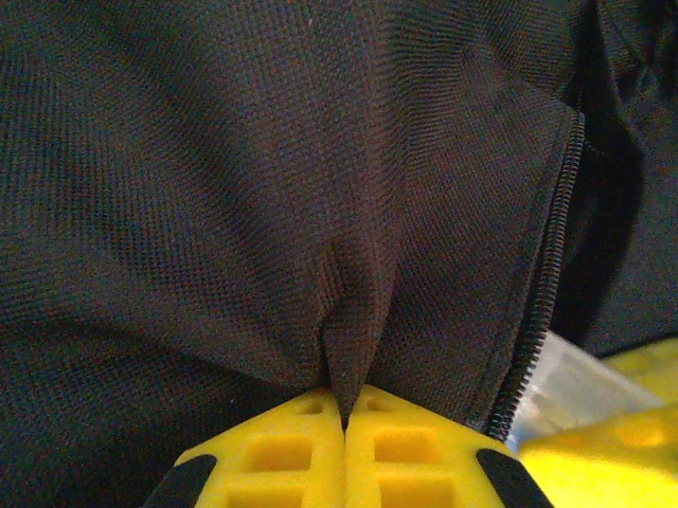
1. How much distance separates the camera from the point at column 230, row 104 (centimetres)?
Approximately 6.9 centimeters
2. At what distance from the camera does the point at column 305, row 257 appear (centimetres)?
Approximately 7.5 centimeters
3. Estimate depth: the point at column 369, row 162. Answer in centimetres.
Approximately 7.5 centimeters
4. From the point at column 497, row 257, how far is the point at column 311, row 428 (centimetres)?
Approximately 6.2 centimeters
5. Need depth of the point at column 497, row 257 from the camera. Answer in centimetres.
Approximately 10.4 centimeters
